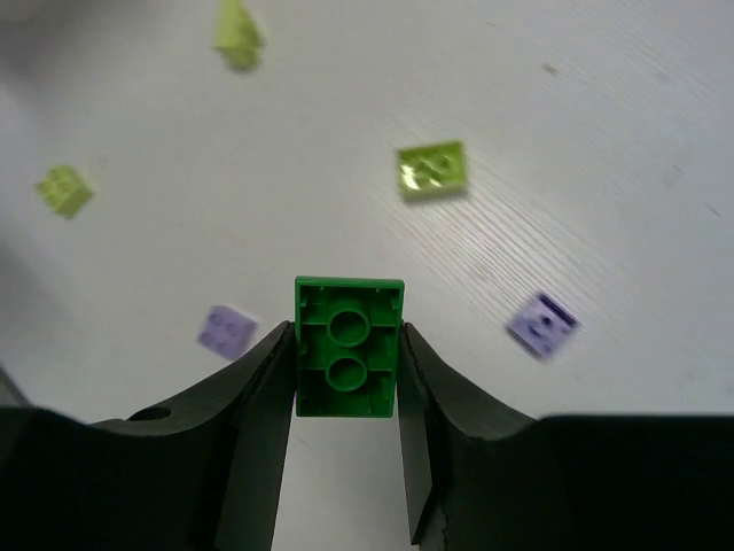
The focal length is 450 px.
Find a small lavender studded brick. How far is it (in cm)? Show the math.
Pixel: (541, 326)
Edge pixels: (523, 309), (563, 344)
Size in the image = √((563 - 523)² + (344 - 309)²) = 53 px
Physical size ≈ 3.5 cm
Distance from the camera = focal length · physical size / size in the image = 450 · 3.5 / 53 = 29.7 cm
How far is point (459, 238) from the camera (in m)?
0.323
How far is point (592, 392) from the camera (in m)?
0.296
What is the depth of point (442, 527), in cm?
7.0
